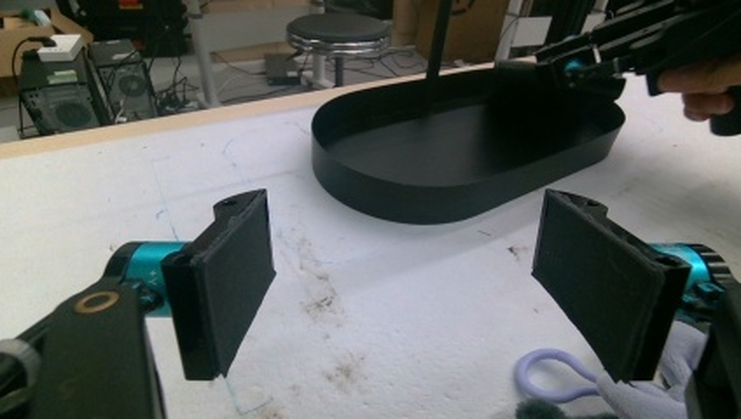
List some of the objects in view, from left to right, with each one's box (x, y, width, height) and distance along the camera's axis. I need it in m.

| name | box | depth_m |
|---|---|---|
| black computer tower | [19, 52, 91, 84] | 1.087 |
| white power adapter | [38, 35, 46, 28] | 1.212 |
| black computer tower | [89, 40, 68, 84] | 1.308 |
| round black stool | [287, 14, 103, 72] | 1.037 |
| black oval tray | [313, 66, 311, 157] | 0.335 |
| purple loop | [516, 349, 83, 54] | 0.174 |

